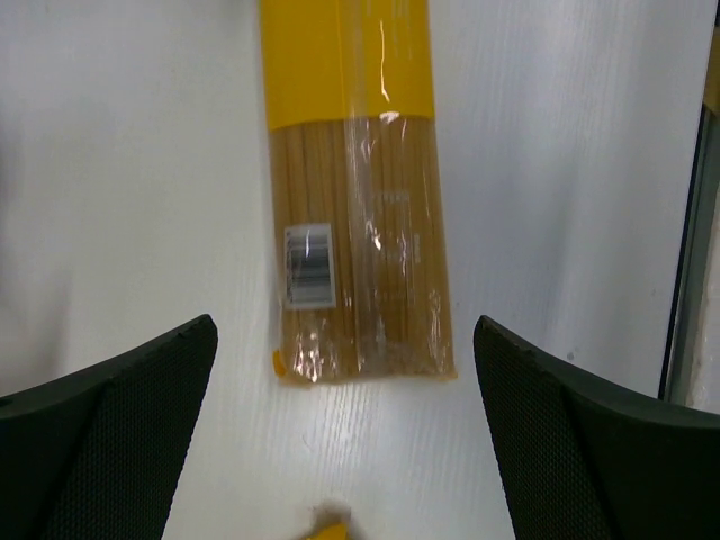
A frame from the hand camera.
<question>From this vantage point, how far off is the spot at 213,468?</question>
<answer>24.3 cm or so.</answer>
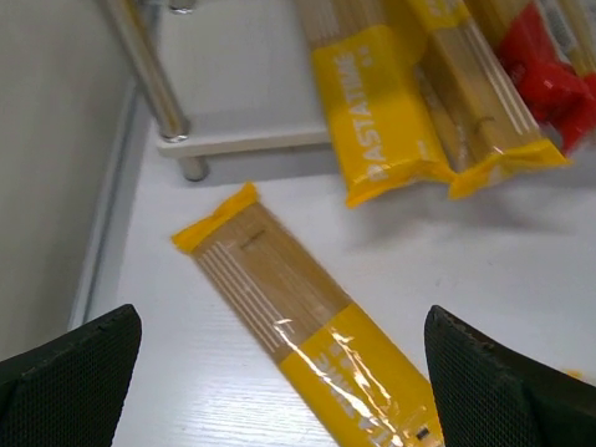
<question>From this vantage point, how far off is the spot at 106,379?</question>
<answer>12.1 cm or so.</answer>
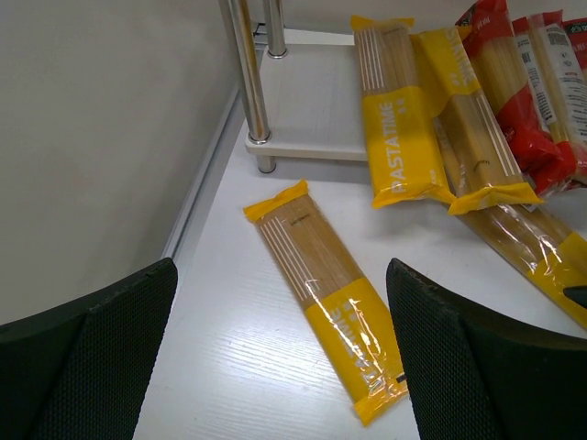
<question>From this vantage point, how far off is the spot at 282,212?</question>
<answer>44.8 cm or so.</answer>
